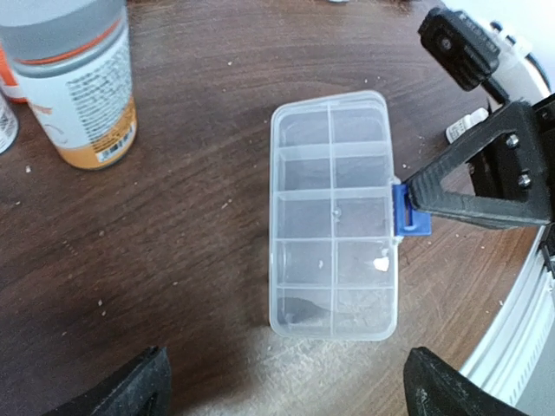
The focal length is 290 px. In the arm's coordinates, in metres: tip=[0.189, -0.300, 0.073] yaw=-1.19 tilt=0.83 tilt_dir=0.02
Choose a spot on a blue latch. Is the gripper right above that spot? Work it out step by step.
Blue latch: at (413, 223)
Spot straight below the gripper: (245, 347)
Offset right in the image: about 0.061 m
Offset up in the image: about 0.059 m
Image right, in the arm's axes = (cos(yaw), sin(yaw)) = (cos(-1.19), sin(-1.19)) = (0.372, -0.928)
Image up, in the arm's axes = (-sin(yaw), cos(yaw)) = (0.928, 0.372)
Move = offset right * image right + offset up * image up = 0.061 * (0.372, -0.928) + 0.059 * (0.928, 0.372) = (0.077, -0.035) m
New position = tip + move = (0.189, -0.300) + (0.077, -0.035) = (0.266, -0.335) m
Length of the move = sqrt(0.077^2 + (-0.035)^2) = 0.085 m
Lined up (within 0.02 m)? 0.085 >= 0.02, so no
